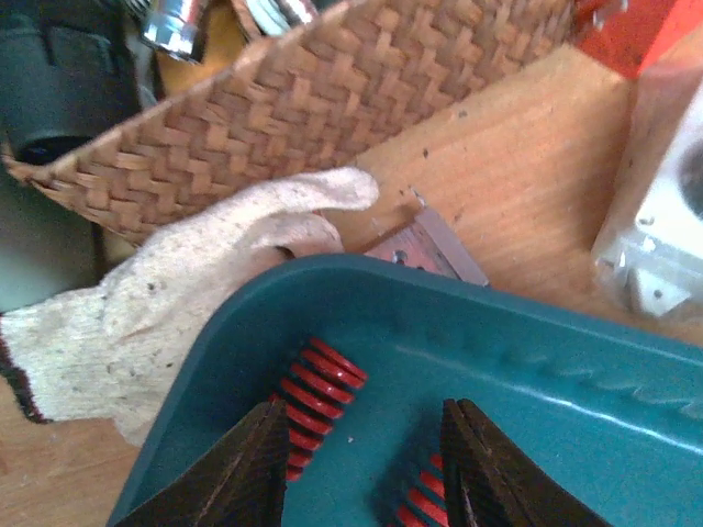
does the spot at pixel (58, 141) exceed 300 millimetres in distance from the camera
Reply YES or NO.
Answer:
NO
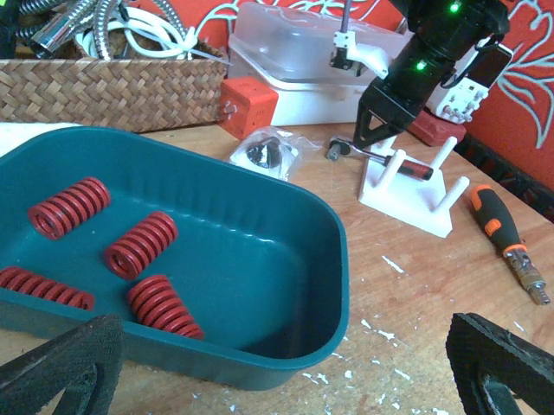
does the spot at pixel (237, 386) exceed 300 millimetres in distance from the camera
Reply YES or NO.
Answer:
NO
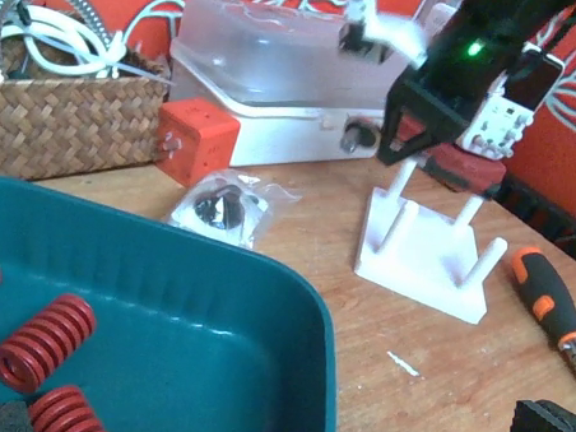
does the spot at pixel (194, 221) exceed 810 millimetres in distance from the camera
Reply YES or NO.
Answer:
NO
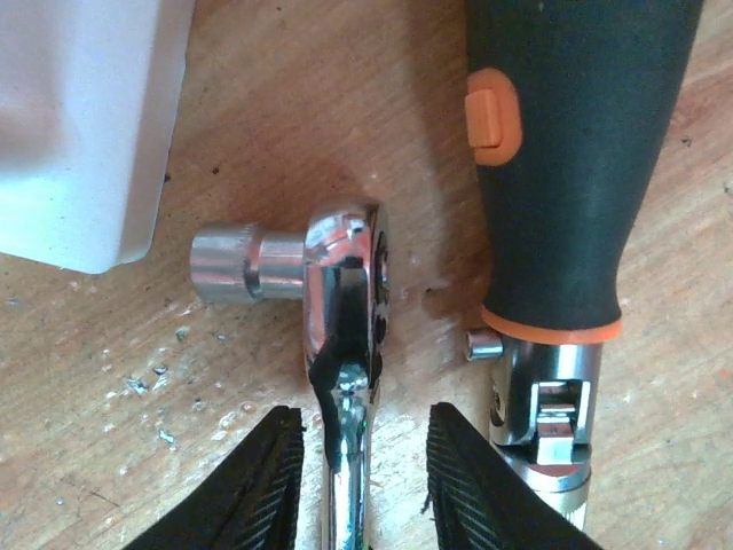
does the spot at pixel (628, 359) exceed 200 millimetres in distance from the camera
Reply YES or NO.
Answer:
NO
